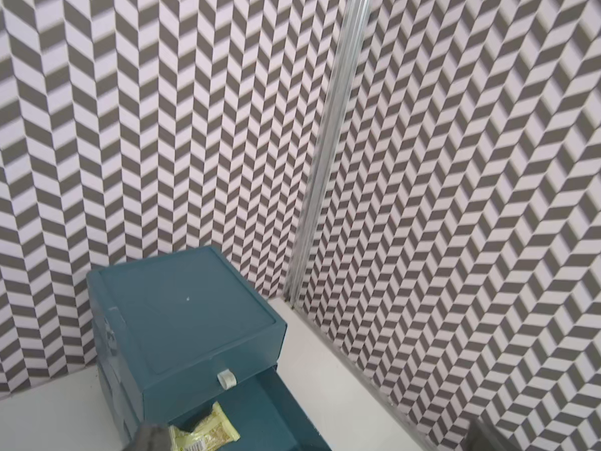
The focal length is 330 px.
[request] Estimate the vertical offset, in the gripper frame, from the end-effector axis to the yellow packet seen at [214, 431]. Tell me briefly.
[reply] You'd move 0.323 m down.
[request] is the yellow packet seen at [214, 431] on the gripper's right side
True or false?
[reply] False
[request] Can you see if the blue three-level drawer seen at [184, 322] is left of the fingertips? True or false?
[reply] True
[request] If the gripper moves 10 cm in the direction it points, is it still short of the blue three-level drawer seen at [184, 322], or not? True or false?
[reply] True
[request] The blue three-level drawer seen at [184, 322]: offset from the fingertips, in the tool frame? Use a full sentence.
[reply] Move the gripper 0.143 m left, 0.188 m down and 0.267 m forward.
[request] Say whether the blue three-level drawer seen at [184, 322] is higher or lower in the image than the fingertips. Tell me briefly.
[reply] In the image, the blue three-level drawer seen at [184, 322] appears higher than the fingertips.
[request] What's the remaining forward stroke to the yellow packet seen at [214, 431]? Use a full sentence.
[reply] The forward distance from the fingertips along the approach axis to the yellow packet seen at [214, 431] is 0.226 m.
